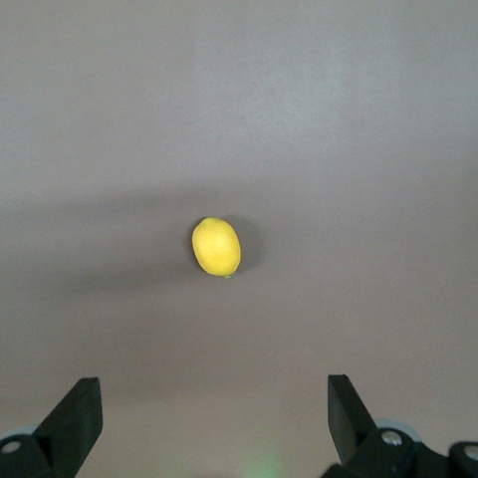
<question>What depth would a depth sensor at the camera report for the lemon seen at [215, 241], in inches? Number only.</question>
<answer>20.2</answer>
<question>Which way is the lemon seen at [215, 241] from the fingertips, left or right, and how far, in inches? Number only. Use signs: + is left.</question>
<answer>+0.8</answer>
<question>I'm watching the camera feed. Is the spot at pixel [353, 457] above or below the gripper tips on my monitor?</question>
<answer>below</answer>
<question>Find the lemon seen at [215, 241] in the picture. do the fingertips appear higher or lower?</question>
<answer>lower</answer>
